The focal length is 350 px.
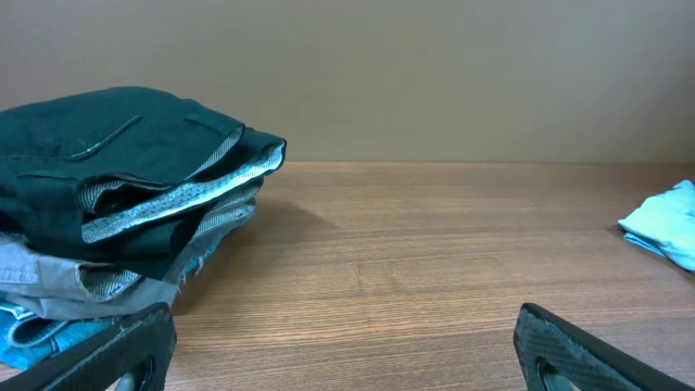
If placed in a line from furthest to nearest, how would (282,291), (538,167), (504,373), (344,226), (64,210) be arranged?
(538,167) → (344,226) → (282,291) → (504,373) → (64,210)

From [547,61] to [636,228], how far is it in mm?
307

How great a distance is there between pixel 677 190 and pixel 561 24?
341 millimetres

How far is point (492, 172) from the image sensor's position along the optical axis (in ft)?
2.108

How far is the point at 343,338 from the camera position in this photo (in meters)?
0.303

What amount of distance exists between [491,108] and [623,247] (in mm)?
301

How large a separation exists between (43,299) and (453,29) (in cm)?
59.2

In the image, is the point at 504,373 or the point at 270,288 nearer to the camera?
the point at 504,373

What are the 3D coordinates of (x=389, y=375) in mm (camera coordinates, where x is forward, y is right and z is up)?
(275, 32, -140)

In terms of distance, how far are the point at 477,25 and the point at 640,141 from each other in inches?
17.74

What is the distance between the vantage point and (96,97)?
0.369 m

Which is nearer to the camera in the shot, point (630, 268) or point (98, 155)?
point (98, 155)

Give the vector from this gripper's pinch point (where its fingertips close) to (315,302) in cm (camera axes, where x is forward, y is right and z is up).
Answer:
(24.0, -3.1, -6.7)

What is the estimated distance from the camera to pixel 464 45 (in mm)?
566

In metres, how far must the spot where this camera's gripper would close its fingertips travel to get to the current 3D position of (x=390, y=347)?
0.227

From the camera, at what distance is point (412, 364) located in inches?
11.25

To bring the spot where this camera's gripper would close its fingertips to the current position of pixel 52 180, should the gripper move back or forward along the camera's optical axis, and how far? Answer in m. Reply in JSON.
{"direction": "forward", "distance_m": 0.122}

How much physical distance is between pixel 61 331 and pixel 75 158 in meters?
0.142

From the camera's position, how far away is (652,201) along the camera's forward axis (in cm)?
55.1

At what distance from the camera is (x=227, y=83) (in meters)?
0.546

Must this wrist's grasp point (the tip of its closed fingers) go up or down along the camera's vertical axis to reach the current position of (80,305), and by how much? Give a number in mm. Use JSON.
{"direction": "down", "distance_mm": 45}

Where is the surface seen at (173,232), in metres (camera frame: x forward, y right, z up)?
(0.255, -0.127, -0.026)

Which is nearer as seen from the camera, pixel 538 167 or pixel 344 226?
pixel 344 226

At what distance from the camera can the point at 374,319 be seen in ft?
1.062

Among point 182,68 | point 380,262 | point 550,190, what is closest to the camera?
point 380,262

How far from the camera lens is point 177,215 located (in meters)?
0.273

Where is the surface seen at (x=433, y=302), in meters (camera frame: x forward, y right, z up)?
(0.347, 0.084, -0.104)
